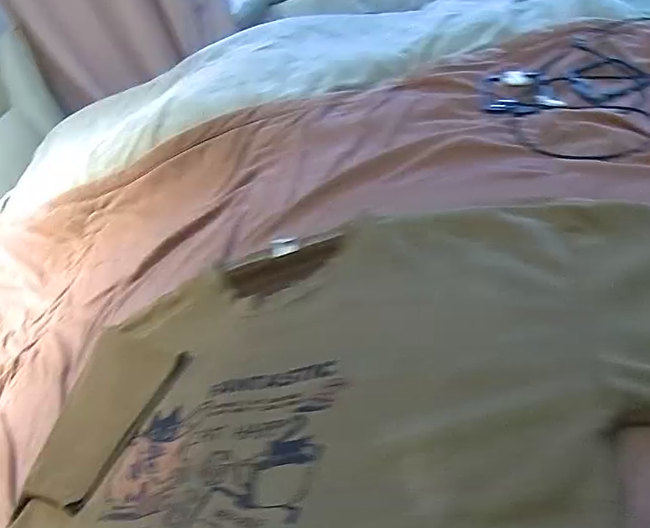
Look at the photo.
> Find the depth of point (569,338).
13.2 inches
> Quick check: how far is point (97,460) from point (624,511)?
18.9 inches
> From this vantage point, how far off is point (88,253)?
38.7 inches
> Depth of point (624,511) from the viewer?
8.7 inches
> How far is point (549,44) to point (123,96)?
45.1 inches
> Could you check which is nearer to the camera, point (97,460) or point (549,44)?
Point (97,460)
